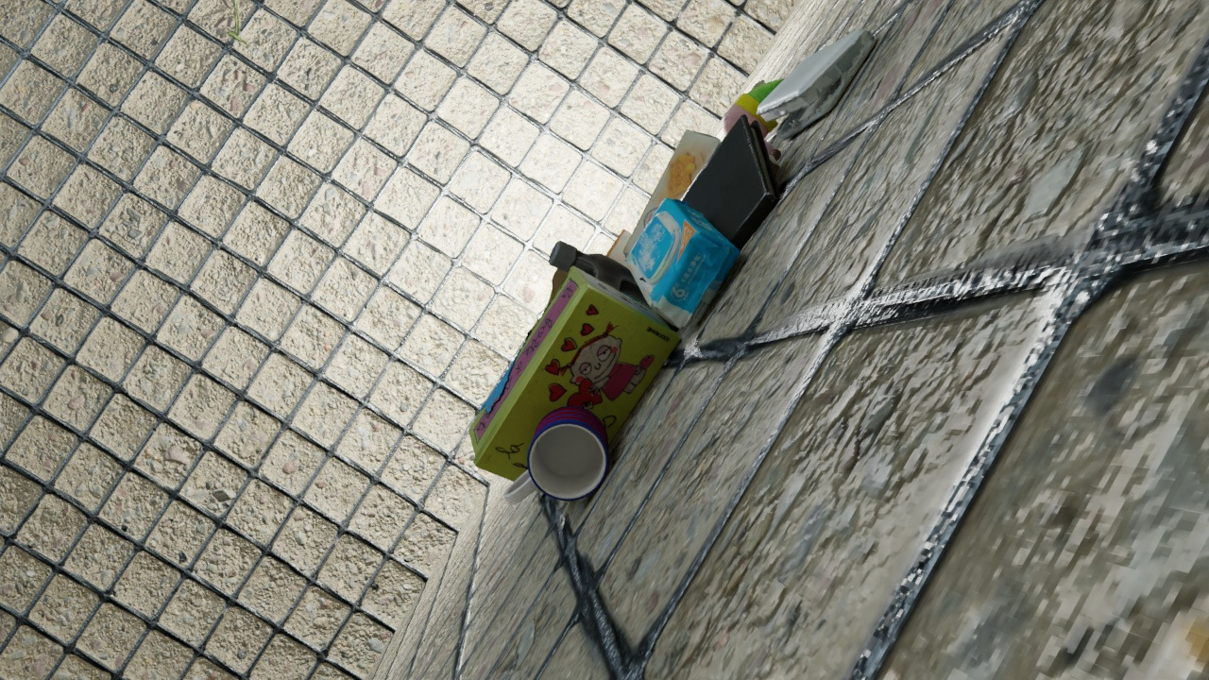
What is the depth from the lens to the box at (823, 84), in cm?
93.8
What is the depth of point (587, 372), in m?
0.860
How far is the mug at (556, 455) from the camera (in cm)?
83.0
